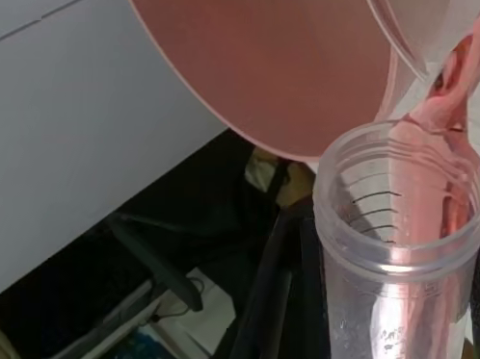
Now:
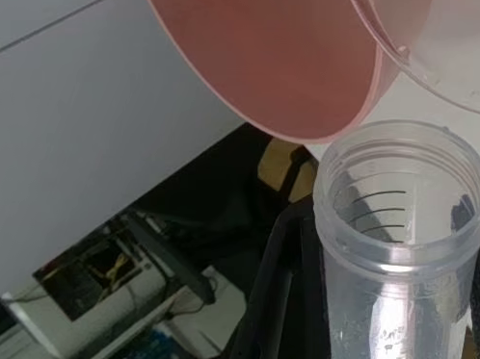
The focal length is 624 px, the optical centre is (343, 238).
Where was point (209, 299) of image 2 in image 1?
[195, 302]
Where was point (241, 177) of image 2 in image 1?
[227, 182]
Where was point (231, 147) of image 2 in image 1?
[215, 153]
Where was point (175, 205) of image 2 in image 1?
[160, 209]
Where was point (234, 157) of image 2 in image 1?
[218, 163]
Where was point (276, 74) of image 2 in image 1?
[272, 83]
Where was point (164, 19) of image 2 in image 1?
[148, 23]
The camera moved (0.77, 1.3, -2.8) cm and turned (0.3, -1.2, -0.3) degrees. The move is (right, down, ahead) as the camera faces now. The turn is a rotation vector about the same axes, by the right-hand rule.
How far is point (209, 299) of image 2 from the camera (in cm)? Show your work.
Same point in image 1: (195, 302)
Lens distortion: small
Without the rotation = (195, 302) rotated by (-0.3, 1.2, 0.3) degrees = (208, 304)
Shift in y = 304 - 299 = 5 px, too small to triangulate
Depth by eye ≈ 104.6 cm
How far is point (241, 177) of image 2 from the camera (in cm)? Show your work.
Same point in image 1: (227, 182)
Lens distortion: small
Without the rotation = (227, 182) rotated by (-0.3, 1.2, 0.3) degrees = (241, 185)
Shift in y = 185 - 177 = 8 px, too small to triangulate
Depth by eye ≈ 117.0 cm
